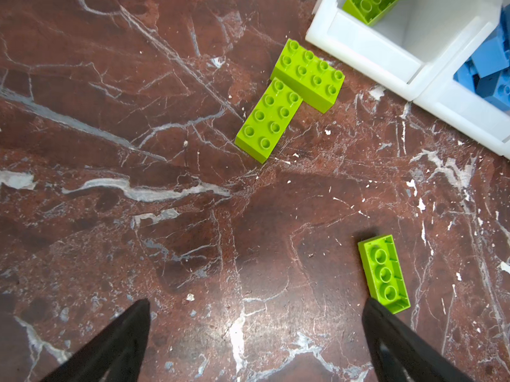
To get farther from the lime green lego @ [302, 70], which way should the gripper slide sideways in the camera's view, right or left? Left
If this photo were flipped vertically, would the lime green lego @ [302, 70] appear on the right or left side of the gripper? Right
